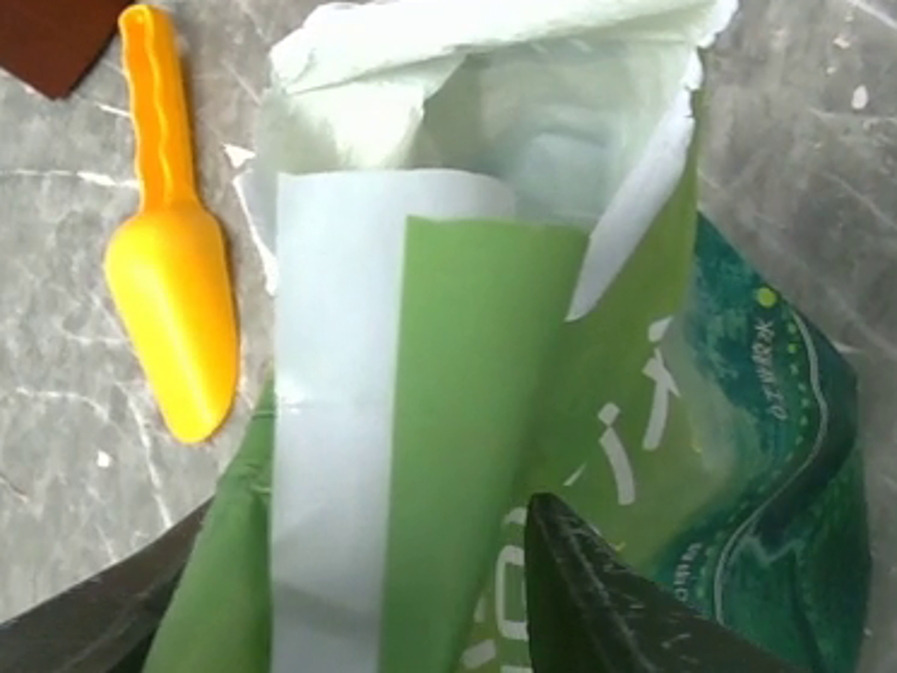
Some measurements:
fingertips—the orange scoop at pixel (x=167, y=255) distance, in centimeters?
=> 34 cm
